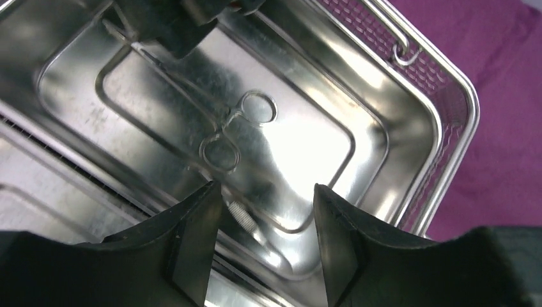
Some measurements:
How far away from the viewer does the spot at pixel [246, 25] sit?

The camera is 20.4 cm from the spot at pixel [246, 25].

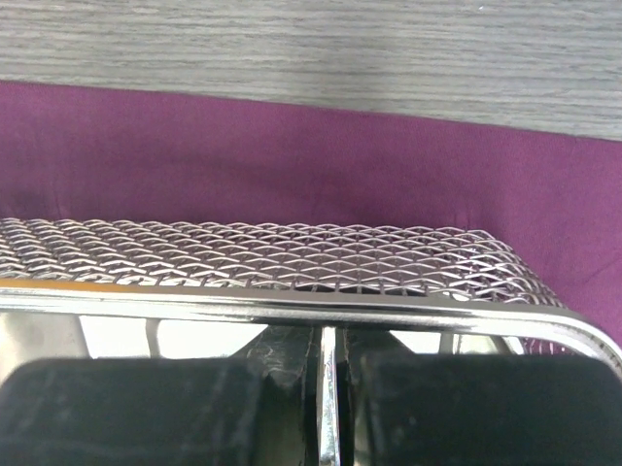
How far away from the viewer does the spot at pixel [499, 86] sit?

The camera is 12.9 cm from the spot at pixel [499, 86].

